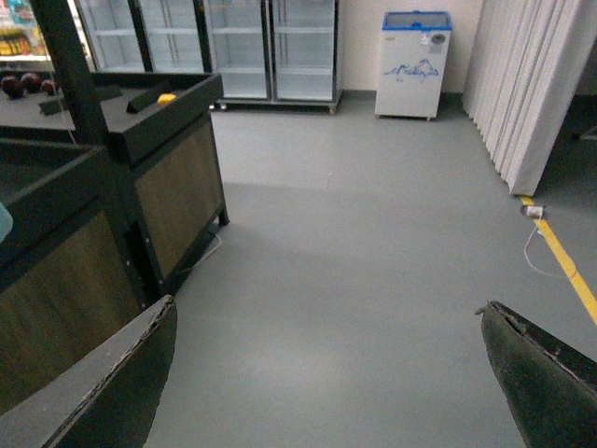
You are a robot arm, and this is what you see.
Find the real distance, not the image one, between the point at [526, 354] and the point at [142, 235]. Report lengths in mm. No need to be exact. ~1147 millimeters
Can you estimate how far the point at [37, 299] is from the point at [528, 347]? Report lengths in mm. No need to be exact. ~926 millimeters
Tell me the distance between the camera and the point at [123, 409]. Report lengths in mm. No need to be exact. ~75 millimeters
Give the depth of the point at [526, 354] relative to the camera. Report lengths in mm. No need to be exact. ~82 millimeters
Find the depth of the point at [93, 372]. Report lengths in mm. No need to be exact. ~70 millimeters
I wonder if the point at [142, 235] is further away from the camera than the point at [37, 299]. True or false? True
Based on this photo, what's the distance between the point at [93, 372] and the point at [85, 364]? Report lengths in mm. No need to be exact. ~3 millimeters
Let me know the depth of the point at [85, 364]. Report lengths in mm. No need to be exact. ~71 millimeters
